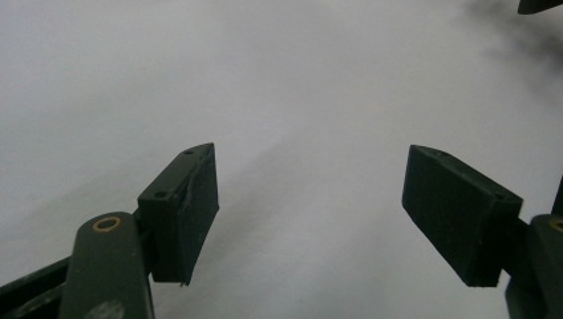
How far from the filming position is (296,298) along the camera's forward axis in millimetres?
134

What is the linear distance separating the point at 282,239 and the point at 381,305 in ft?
0.197

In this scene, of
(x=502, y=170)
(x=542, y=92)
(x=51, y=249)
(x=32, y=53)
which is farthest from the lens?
(x=542, y=92)

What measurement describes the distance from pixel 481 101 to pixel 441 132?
0.069m

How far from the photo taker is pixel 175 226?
69mm

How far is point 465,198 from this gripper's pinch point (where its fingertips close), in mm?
54

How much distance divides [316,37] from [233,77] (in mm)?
81

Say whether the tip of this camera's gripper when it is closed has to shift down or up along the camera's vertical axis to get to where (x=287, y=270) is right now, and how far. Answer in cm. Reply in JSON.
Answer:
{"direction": "down", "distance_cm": 5.1}

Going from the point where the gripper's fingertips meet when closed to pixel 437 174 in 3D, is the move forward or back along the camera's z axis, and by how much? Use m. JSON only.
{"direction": "back", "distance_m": 0.026}

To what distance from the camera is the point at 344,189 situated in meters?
0.168

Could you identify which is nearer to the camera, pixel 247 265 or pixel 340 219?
pixel 247 265

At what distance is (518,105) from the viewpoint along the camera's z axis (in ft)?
0.856

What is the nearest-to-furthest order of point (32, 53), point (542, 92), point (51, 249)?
1. point (51, 249)
2. point (32, 53)
3. point (542, 92)

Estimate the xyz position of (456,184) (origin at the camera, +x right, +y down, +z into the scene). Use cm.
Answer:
(4.8, 0.7, 7.9)

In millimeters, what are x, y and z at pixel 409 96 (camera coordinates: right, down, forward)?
(98, -49, 221)

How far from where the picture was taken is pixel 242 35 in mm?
198

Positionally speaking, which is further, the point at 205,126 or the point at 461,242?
the point at 205,126

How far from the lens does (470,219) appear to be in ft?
0.240

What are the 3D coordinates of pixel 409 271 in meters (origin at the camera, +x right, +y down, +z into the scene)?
(0.070, 0.061, 0.157)

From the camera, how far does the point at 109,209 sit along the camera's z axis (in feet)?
0.417

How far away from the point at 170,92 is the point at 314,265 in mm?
122

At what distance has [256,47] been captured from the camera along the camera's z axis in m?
0.197

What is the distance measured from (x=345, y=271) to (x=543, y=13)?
0.437 meters

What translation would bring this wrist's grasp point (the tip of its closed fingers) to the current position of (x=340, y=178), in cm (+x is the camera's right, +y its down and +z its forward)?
(2.5, 0.9, 5.9)

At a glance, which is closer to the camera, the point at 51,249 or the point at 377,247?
the point at 51,249

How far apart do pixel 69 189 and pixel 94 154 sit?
0.062 ft

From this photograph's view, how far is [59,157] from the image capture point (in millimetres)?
131
